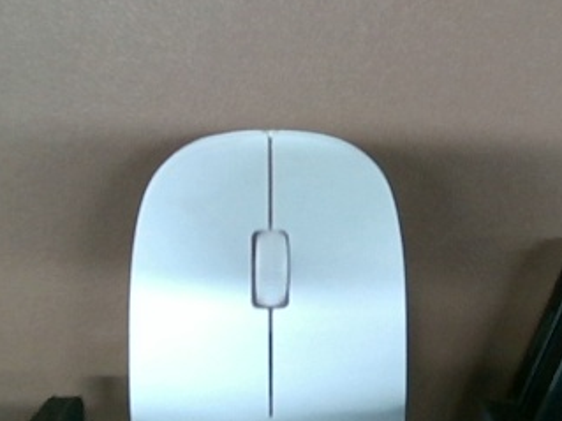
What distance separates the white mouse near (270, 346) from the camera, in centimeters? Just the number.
15

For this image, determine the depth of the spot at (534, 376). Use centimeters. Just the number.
16

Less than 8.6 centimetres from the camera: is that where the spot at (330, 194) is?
No

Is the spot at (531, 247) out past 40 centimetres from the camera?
No

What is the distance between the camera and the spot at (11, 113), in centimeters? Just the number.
16

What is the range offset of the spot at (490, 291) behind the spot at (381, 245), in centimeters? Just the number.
2

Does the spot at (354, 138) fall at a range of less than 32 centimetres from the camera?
Yes

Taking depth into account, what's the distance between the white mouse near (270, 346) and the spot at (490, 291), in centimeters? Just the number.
6

